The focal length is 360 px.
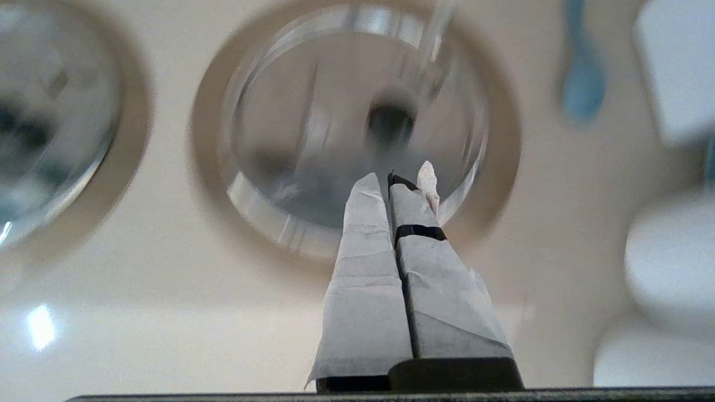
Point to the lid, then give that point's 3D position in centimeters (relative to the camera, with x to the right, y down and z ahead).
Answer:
(312, 134), at (-4.5, -6.5, 34.5)

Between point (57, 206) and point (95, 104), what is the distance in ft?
0.339

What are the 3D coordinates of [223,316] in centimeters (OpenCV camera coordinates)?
(-11.4, 9.5, 30.0)

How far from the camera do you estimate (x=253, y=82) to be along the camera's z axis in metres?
0.356

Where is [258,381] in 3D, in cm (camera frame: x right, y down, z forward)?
(-8.0, 14.2, 28.3)

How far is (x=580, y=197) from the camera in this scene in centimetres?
33.3

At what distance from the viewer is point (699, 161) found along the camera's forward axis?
34.1cm

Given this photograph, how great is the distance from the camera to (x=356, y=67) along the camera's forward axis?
356 millimetres

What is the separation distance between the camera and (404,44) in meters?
0.361

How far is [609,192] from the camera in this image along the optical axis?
0.334 meters

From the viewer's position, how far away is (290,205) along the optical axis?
328mm

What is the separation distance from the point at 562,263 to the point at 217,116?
1.140 feet

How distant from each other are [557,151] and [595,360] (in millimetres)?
186

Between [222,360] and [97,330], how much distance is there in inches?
4.22

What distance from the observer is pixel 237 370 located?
285 mm
